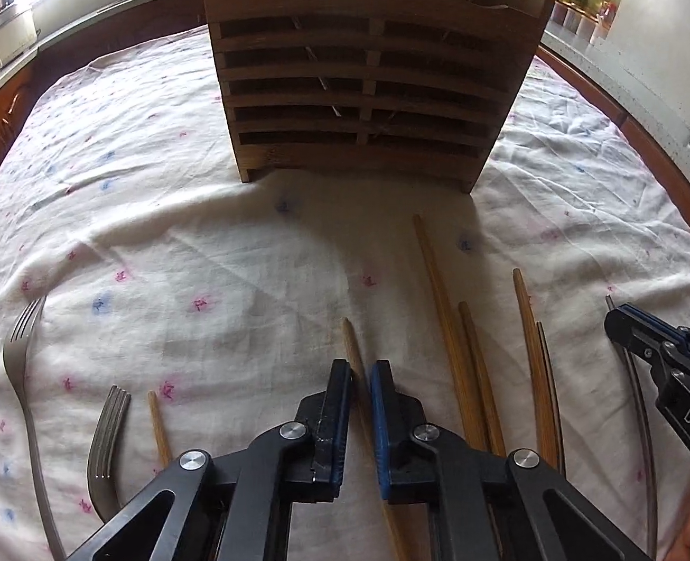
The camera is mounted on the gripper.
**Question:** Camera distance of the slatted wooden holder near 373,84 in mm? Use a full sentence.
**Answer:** In this image, the depth of the slatted wooden holder near 373,84 is roughly 128 mm.

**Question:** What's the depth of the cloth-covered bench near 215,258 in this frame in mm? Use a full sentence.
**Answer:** The range from the camera to the cloth-covered bench near 215,258 is 148 mm.

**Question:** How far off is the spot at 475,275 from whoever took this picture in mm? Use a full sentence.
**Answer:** The spot at 475,275 lies at roughly 154 mm from the camera.

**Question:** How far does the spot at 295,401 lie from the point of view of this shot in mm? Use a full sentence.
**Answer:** The picture puts the spot at 295,401 at a depth of 119 mm.

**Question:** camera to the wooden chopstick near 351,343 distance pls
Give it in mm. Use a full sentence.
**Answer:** Measured from the camera, the wooden chopstick near 351,343 is 132 mm away.

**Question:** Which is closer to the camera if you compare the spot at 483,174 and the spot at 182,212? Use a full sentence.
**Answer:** Weighing the spot at 483,174 against the spot at 182,212 for camera distance, the nearer is the spot at 182,212.

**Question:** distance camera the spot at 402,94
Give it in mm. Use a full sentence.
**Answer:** The estimated depth of the spot at 402,94 from the camera is 134 mm.

